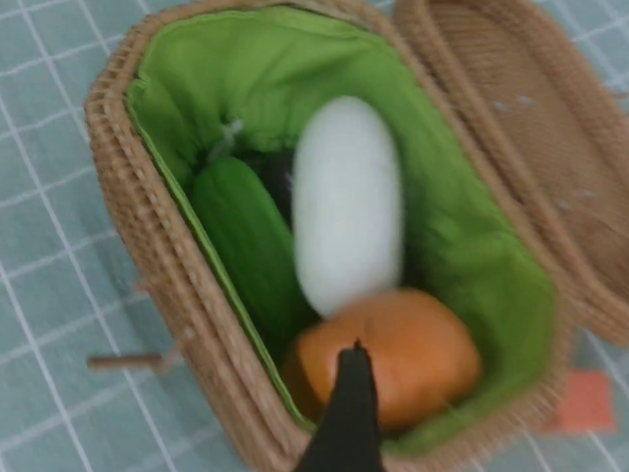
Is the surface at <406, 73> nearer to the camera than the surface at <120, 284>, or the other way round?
The surface at <406, 73>.
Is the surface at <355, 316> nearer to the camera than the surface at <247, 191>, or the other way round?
The surface at <355, 316>.
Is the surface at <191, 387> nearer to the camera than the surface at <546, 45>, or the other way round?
The surface at <191, 387>.
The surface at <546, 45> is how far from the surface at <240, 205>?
About 0.251 m.
